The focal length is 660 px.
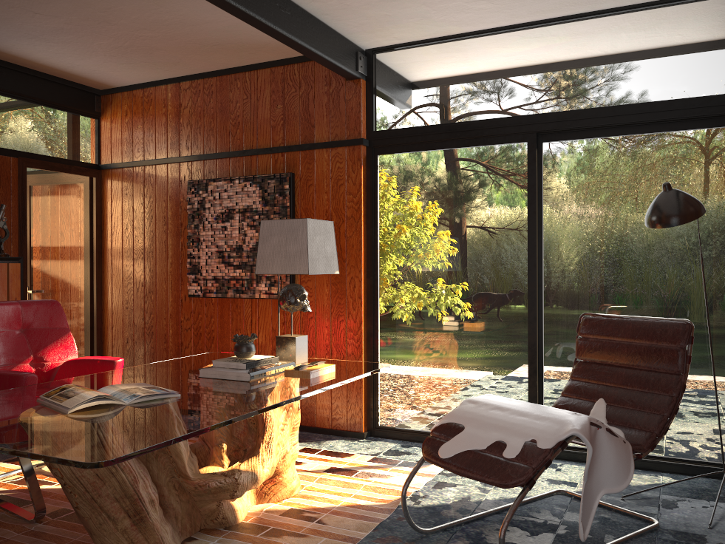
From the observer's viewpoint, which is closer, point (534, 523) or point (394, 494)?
point (534, 523)

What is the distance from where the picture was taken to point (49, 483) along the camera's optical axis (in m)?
3.41

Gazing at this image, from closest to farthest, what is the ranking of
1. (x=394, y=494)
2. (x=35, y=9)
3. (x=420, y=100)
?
(x=394, y=494)
(x=35, y=9)
(x=420, y=100)

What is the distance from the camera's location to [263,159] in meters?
4.64

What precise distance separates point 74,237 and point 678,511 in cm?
469

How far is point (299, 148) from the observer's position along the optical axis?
4.49m

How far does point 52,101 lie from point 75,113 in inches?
8.6

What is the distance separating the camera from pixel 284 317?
458 cm

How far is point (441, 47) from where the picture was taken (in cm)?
415

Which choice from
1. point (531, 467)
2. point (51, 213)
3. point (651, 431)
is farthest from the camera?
point (51, 213)

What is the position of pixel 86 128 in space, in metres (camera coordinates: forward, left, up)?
(5.23, 2.22, 1.15)

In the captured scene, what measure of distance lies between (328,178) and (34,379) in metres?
2.23

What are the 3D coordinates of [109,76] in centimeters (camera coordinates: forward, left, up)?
(493, 192, 148)

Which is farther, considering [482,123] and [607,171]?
[482,123]

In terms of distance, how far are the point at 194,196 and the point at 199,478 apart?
266 centimetres

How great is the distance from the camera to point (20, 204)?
15.3 feet

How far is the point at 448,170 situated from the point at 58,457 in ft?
9.82

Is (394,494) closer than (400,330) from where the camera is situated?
Yes

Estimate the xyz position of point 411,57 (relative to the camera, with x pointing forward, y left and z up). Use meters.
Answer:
(4.24, -0.32, 1.39)

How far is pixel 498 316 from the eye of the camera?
13.1ft

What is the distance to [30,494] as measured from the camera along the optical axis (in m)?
2.88

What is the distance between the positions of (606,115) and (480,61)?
2.75ft

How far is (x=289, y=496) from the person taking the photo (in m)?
3.19
